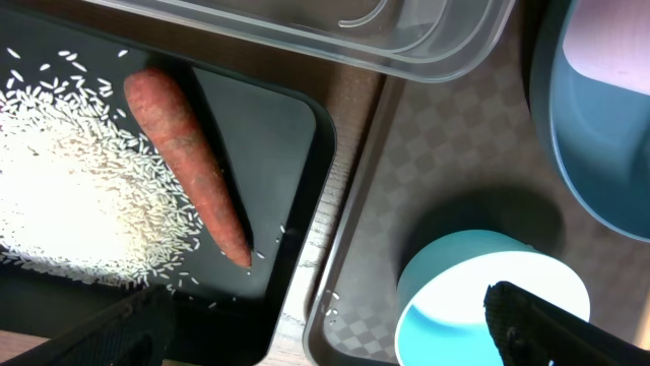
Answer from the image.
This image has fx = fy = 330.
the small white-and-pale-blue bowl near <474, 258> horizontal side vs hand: Right
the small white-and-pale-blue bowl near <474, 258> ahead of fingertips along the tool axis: 7.3 cm
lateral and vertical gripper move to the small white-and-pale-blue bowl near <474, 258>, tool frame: Right by 8.1 cm and down by 4.4 cm
